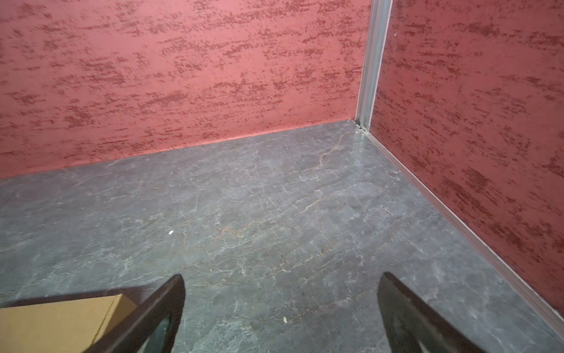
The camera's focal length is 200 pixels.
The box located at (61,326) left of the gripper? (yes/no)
yes
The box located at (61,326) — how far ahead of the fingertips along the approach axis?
6.2 cm
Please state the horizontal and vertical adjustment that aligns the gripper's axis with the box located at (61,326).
left: 23.5 cm and down: 15.1 cm
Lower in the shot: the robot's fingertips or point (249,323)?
point (249,323)
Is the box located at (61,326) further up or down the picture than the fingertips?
down
